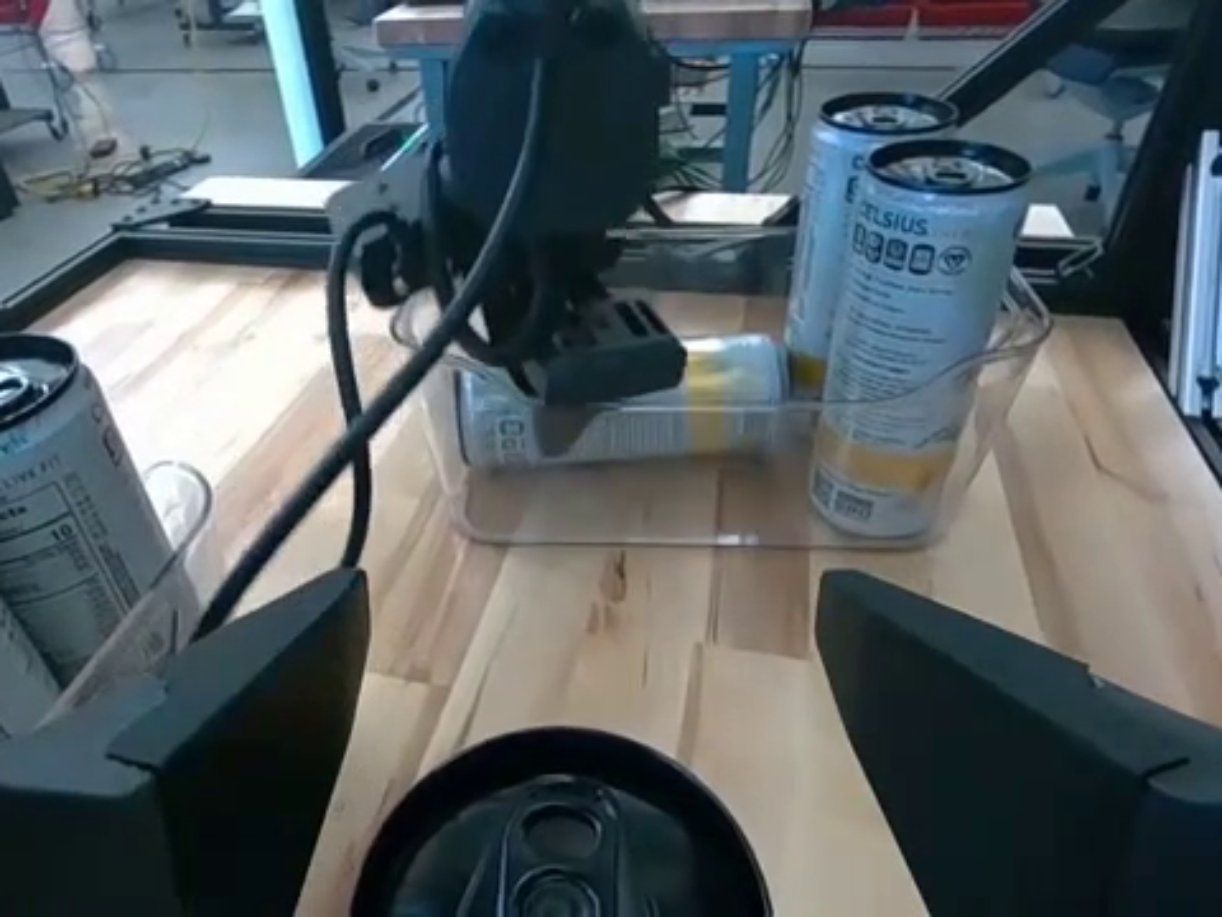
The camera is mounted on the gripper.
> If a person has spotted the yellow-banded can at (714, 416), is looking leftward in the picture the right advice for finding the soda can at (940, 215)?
no
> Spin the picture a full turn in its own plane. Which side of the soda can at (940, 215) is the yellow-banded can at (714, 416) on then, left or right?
left
